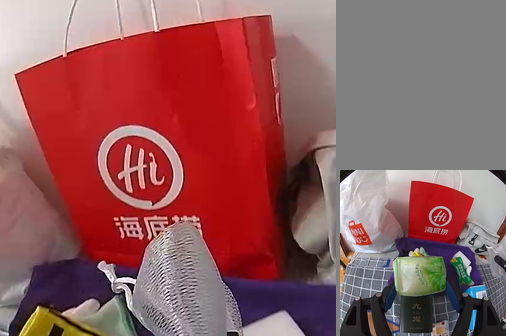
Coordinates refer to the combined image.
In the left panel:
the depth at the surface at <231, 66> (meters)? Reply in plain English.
The surface at <231, 66> sits 0.27 m from the camera.
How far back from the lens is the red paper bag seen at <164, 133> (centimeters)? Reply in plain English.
Relative to the camera, the red paper bag seen at <164, 133> sits at a depth of 31 cm.
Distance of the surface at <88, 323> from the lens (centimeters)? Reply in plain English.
From the viewpoint of this photo, the surface at <88, 323> is 33 cm away.
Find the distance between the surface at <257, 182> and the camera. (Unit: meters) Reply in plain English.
The camera is separated from the surface at <257, 182> by 0.30 m.
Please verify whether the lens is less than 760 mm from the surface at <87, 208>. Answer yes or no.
yes
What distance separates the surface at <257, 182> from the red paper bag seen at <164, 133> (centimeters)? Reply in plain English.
The red paper bag seen at <164, 133> lies at a distance from the surface at <257, 182> of about 9 cm.
